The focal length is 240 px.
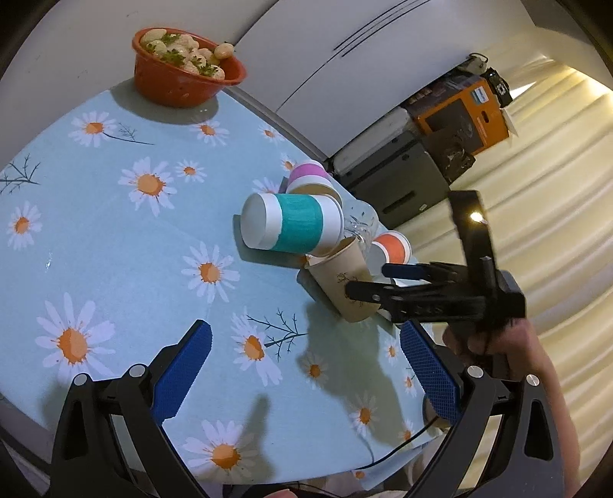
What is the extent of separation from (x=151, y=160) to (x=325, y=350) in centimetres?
27.7

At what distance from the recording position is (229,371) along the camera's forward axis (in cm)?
16.5

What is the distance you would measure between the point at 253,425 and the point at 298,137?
159.7cm

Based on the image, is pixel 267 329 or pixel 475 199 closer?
pixel 475 199

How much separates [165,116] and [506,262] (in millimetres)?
1211

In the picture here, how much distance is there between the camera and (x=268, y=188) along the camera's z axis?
30.7cm

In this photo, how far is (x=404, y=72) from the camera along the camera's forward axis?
1.018m

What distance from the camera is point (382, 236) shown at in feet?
1.292

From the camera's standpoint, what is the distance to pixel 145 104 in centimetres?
20.0

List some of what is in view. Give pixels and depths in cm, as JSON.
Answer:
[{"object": "teal-banded cup", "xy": [291, 222], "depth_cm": 21.7}]

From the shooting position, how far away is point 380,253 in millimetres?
358

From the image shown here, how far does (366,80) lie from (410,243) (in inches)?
40.16

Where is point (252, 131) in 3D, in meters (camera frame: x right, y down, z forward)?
(-0.089, -0.203, 0.341)

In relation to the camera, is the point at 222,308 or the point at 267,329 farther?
the point at 267,329

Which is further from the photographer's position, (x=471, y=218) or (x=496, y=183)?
(x=496, y=183)

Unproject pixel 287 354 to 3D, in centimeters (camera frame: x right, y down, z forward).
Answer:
(-1.8, 9.4, 21.2)

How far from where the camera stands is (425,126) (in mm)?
1059

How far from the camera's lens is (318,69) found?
1078mm
